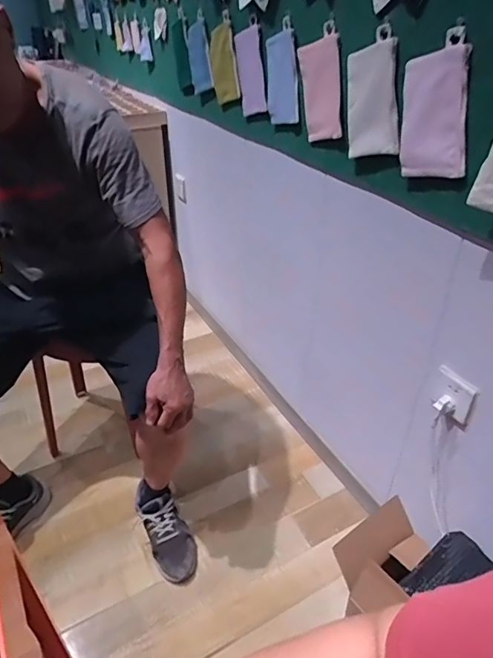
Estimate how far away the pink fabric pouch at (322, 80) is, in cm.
99.6
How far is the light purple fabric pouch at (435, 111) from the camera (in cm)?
77.7
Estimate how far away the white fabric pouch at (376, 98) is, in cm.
88.0
